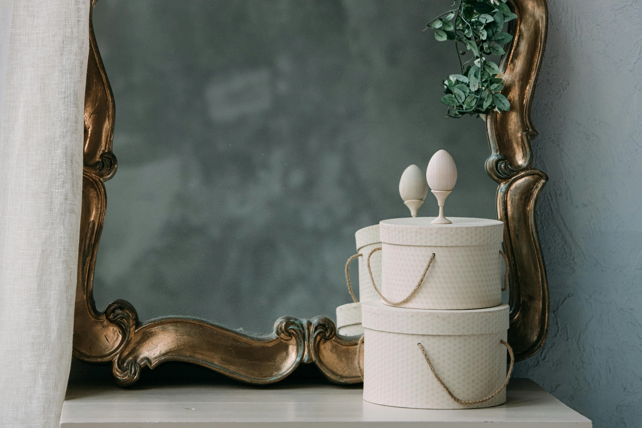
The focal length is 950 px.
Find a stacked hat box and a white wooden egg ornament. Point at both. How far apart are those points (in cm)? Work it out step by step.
Stacked hat box: pixel (436, 317), depth ≈ 139.0 cm
White wooden egg ornament: pixel (441, 180), depth ≈ 141.7 cm
Difference in the image plane ≈ 20.1 cm
Depth difference = 141.7 - 139.0 = 2.7 cm
Straight-line distance = √(difference in the image plane² + depth difference²) = √(20.1² + 2.7²) = 20.3 cm
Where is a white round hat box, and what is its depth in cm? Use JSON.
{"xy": [445, 350], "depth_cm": 139.6}
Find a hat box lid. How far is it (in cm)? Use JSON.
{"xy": [435, 319], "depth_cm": 139.0}
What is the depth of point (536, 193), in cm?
158.4
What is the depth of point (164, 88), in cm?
155.4
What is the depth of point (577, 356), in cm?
164.9
